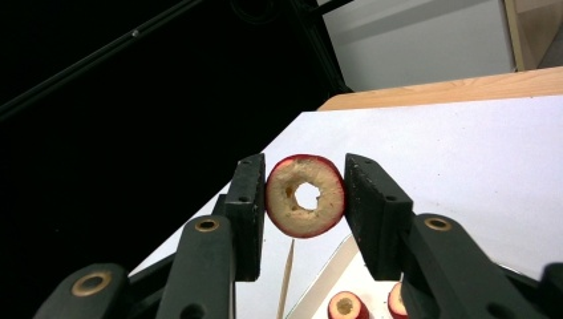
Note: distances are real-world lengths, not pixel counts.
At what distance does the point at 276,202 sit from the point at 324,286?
0.679 feet

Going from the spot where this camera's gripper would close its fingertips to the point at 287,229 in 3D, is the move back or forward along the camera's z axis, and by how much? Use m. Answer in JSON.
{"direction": "back", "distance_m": 0.031}

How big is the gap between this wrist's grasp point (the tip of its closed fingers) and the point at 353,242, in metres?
0.190

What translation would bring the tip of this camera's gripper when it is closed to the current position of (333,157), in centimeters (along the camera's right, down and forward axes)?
(7.1, -0.9, 32.2)

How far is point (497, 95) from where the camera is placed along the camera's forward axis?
36.9 cm

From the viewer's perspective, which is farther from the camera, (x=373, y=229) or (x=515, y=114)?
(x=515, y=114)

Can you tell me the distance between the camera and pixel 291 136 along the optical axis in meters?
0.578

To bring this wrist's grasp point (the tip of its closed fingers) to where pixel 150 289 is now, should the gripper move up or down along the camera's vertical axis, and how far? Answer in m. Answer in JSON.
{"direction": "down", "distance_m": 0.022}

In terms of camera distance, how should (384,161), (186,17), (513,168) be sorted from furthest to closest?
(186,17) > (384,161) > (513,168)

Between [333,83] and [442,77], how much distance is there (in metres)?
0.539

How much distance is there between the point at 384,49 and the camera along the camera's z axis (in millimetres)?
1533

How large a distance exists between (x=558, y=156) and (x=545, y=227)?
0.079m

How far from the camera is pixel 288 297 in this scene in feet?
0.924

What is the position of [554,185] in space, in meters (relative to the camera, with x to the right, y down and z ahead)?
(0.218, 0.021, 0.229)

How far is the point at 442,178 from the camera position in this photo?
0.965ft

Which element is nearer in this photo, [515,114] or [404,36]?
[515,114]

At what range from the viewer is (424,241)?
62 millimetres

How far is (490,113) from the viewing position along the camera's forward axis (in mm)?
329

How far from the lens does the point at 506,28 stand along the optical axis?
1.158 metres

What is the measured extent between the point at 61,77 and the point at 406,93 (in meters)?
1.124

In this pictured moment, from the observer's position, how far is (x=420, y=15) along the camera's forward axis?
4.326 feet

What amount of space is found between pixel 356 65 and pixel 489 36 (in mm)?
659

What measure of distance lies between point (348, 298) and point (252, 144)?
1.265 m

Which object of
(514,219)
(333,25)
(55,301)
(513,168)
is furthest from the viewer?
(333,25)

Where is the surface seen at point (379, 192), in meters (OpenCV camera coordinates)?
(0.025, 0.008, 0.073)

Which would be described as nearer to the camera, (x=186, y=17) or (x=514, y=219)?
(x=514, y=219)

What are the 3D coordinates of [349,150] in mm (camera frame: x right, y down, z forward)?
(102, -12, 427)
